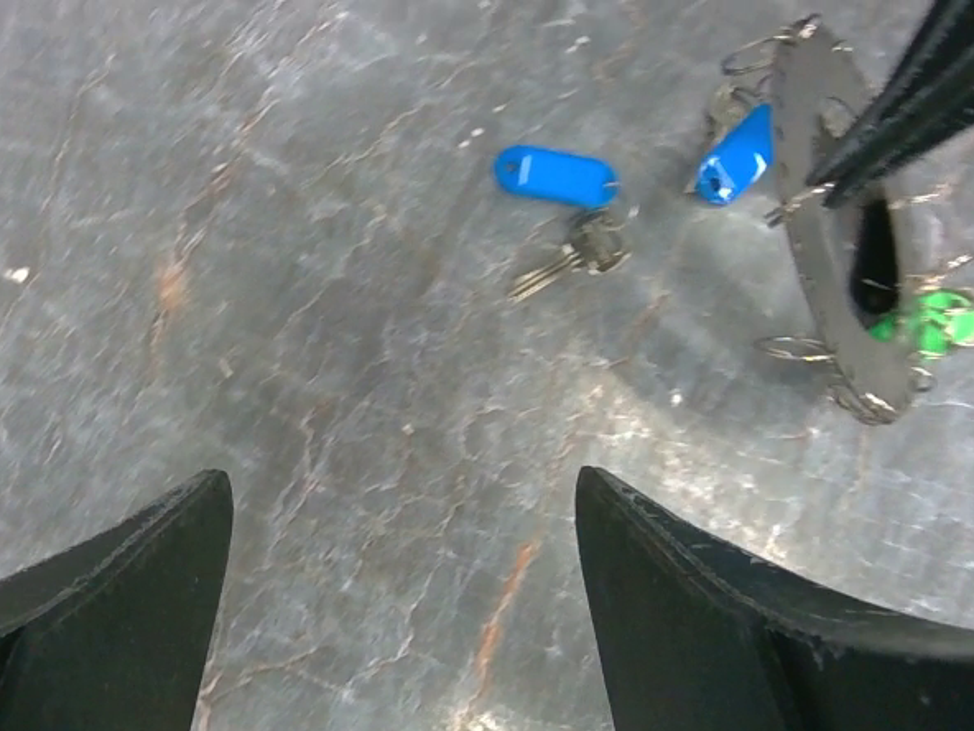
Query: how much to nudge the hand left or right for the blue-tagged key at (540, 173)
Round it.
Result: Right by 5 cm.
Query: Forward distance along the gripper's axis, fingertips to the blue-tagged key at (540, 173)? Round it.
Result: 16 cm.
